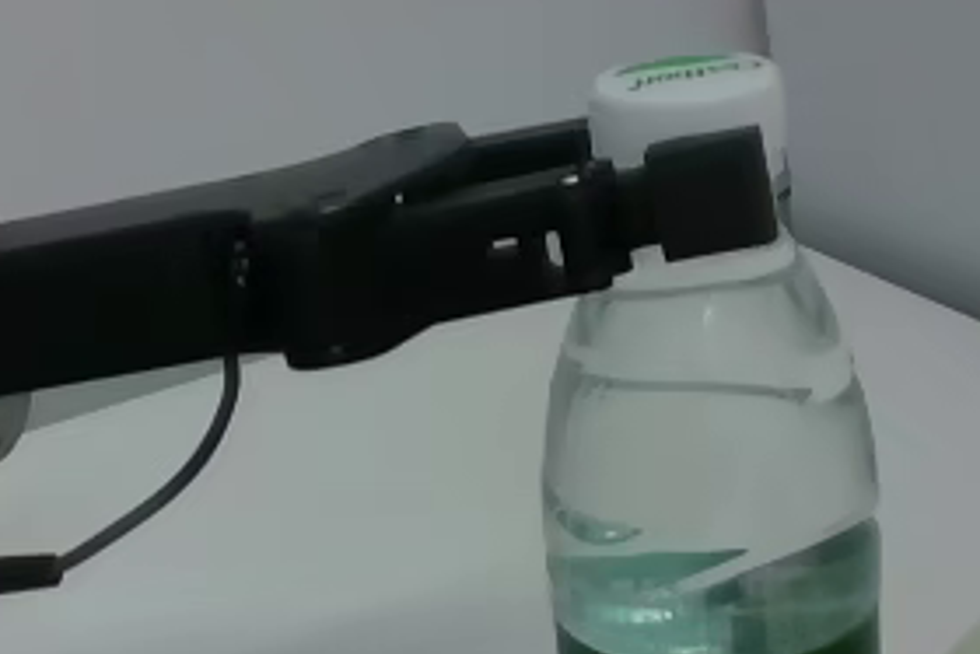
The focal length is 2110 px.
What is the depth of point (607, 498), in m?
0.365
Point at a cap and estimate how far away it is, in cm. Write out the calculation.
Location: (659, 99)
Endpoints: (589, 117), (785, 117)
Span in the image = 785 - 589 = 196 px
Real span ~ 3.2 cm
Distance from the camera = focal length * real span / span in the image = 2110 * 3.2 / 196 = 34.4 cm
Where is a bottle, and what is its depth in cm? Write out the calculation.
Location: (715, 543)
Endpoints: (548, 550), (877, 543)
Span in the image = sqrt((877 - 548)**2 + (550 - 543)**2) = 329 px
Real span ~ 5.9 cm
Distance from the camera = focal length * real span / span in the image = 2110 * 5.9 / 329 = 37.8 cm
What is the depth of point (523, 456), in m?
0.686
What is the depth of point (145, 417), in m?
0.775
